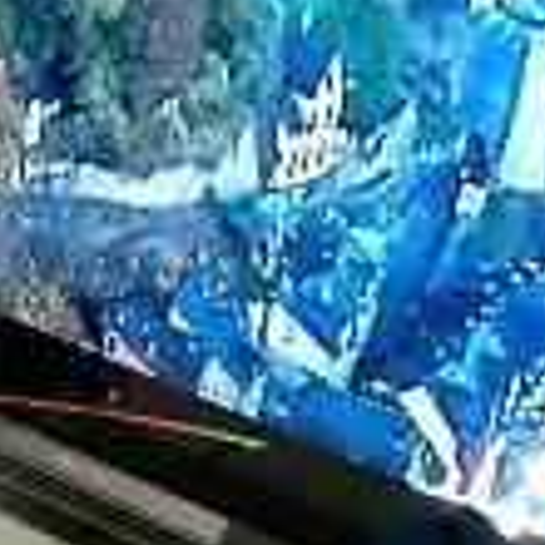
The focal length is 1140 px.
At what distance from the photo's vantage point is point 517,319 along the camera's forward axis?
234 mm

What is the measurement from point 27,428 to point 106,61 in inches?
3.84

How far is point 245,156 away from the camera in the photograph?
0.251 metres

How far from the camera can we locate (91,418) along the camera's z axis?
0.937 ft

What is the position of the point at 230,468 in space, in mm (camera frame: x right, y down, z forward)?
(-10, 47, 272)

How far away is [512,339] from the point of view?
23.5 centimetres

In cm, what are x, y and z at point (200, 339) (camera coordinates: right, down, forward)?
(-1.7, 1.6, 26.7)

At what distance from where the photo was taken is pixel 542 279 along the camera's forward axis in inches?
9.06

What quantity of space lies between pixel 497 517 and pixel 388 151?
0.084 m

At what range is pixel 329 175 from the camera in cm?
24.4

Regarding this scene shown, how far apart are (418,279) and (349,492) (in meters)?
0.055

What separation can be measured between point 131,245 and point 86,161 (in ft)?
0.071

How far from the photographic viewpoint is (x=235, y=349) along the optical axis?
0.263 meters

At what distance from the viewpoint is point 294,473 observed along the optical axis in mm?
265

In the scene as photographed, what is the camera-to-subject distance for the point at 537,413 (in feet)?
0.777

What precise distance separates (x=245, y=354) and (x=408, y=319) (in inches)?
1.62

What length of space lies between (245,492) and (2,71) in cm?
11.4

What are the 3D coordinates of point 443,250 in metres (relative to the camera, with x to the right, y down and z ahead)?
(0.036, -0.005, 0.237)
